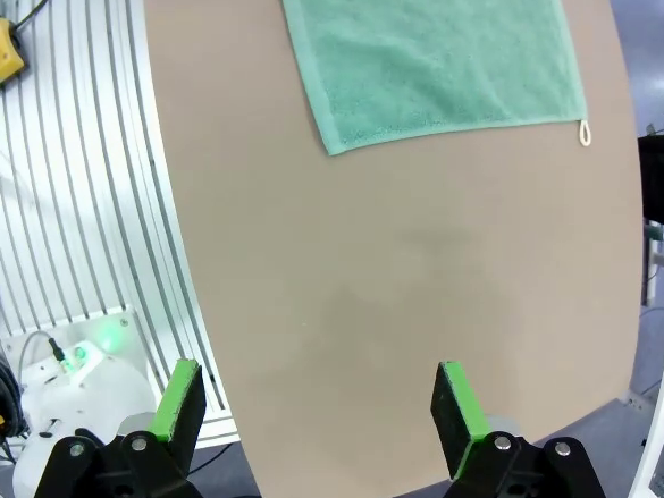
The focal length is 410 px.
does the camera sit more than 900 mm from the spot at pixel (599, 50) No.
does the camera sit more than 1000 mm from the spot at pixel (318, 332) No.
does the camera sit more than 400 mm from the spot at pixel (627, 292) Yes.
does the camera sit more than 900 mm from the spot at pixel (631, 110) No.
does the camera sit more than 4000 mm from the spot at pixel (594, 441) No.
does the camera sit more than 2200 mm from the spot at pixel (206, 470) No.
